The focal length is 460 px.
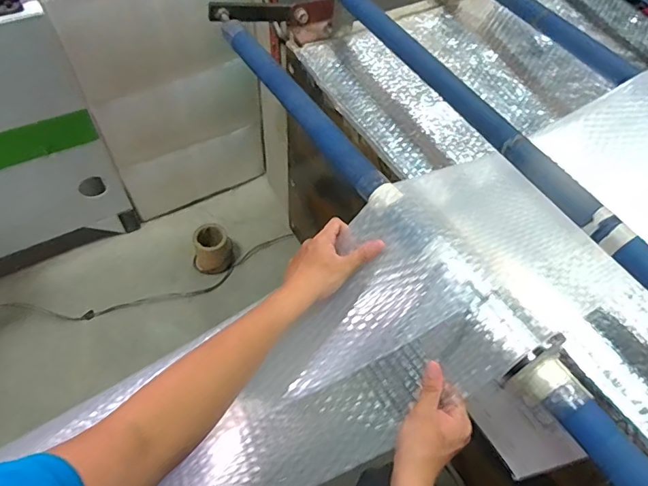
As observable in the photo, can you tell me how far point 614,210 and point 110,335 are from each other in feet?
4.241

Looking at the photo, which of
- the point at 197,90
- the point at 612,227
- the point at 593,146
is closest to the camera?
the point at 612,227

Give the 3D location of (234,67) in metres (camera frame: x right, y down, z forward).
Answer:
(-0.248, -0.488, 1.286)

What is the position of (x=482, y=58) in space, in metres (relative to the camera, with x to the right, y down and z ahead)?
(0.287, -0.332, 0.835)

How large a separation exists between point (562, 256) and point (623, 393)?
0.184 meters

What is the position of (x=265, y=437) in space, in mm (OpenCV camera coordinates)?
(-65, 213, 508)

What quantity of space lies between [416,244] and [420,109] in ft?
1.109

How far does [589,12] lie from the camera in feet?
3.140

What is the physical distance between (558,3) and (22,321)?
5.169ft

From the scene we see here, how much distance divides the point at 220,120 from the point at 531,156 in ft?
3.434

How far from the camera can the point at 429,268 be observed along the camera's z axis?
1.606ft

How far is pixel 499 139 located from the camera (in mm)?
602

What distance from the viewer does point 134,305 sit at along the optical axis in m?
1.364

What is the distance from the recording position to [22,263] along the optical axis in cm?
141.6

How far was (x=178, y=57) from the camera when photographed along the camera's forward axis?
3.878 feet

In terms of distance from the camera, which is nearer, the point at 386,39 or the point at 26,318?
the point at 386,39

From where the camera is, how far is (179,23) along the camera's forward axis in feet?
3.603

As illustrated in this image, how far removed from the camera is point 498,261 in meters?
0.605

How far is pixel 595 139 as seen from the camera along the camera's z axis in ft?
2.067

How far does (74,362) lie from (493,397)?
3.725ft

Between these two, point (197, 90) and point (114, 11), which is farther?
point (197, 90)

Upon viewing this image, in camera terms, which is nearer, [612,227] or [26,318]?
[612,227]

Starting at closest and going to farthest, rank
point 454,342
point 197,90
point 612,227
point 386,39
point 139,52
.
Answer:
point 454,342
point 612,227
point 386,39
point 139,52
point 197,90
